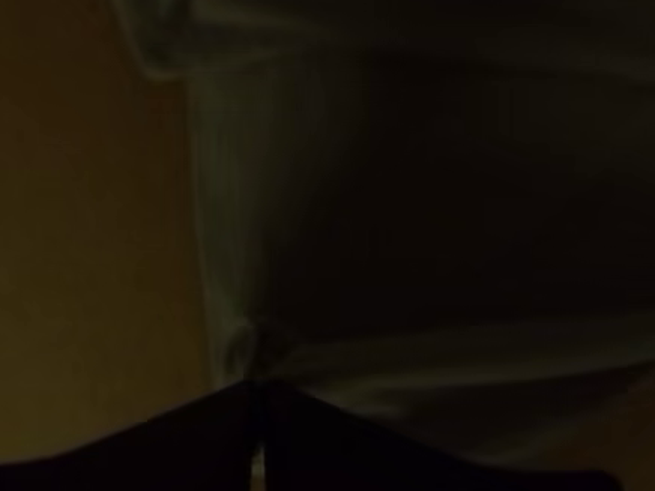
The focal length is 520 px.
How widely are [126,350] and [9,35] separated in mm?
123

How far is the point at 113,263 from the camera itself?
0.171 metres

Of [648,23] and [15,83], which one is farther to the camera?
[648,23]

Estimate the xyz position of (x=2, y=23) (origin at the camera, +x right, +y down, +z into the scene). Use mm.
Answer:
(-107, -77, 138)

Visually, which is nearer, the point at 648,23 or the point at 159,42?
the point at 159,42

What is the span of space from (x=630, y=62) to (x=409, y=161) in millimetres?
106

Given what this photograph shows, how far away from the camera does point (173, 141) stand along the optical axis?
0.537 ft

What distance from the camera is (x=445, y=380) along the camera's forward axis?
0.190 metres

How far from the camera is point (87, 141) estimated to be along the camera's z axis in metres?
0.158

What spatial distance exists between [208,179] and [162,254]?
3.3 cm

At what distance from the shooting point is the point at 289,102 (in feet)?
0.496

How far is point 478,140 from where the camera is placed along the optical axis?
168mm

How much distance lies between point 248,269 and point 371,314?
0.045 metres

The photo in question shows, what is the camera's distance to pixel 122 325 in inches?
7.00

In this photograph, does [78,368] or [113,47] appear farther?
[78,368]

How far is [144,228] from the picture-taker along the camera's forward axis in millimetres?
171

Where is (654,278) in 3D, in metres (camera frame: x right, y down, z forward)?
(0.151, 0.014, 0.203)

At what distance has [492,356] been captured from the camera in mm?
192

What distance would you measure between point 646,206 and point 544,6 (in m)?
0.095

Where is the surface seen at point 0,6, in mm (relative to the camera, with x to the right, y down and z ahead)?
(-107, -83, 136)

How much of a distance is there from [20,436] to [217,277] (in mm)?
116
